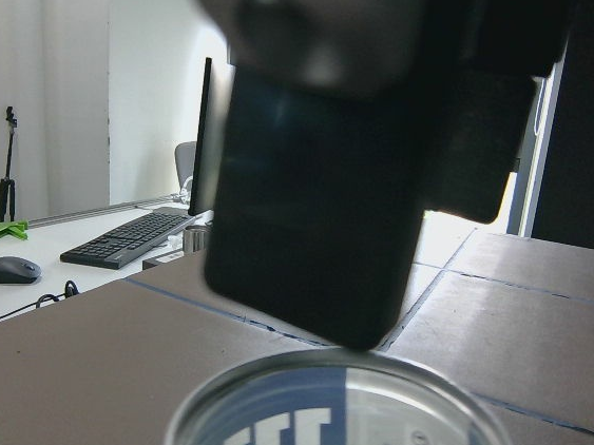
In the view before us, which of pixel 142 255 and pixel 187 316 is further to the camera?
pixel 142 255

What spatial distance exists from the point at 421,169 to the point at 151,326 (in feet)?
1.854

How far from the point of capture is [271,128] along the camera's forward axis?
0.098 meters

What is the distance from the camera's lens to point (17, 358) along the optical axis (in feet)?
1.658

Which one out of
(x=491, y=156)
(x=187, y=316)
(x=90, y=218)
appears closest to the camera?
(x=491, y=156)

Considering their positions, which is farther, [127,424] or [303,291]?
[127,424]

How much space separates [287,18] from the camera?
8.3 centimetres

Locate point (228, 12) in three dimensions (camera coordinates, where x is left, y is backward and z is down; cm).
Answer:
(1.2, -8.3, -3.6)

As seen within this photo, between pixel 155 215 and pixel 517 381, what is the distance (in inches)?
44.40

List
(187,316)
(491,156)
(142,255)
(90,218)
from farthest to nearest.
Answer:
1. (90,218)
2. (142,255)
3. (187,316)
4. (491,156)

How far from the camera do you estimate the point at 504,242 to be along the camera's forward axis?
1150 millimetres

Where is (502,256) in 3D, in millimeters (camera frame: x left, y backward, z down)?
(-426, -1022, 71)

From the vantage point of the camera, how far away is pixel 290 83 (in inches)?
3.65

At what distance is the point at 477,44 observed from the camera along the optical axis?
10.4cm

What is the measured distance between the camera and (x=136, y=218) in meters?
1.460

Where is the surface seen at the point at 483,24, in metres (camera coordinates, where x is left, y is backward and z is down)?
(-0.038, -0.101, -0.041)

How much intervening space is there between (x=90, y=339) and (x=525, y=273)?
29.96 inches

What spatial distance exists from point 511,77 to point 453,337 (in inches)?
22.80

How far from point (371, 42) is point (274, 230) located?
41mm

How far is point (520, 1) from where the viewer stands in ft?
0.328

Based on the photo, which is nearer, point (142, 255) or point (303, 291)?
point (303, 291)

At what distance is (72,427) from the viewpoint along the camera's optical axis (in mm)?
413

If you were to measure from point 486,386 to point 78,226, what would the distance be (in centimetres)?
115.0
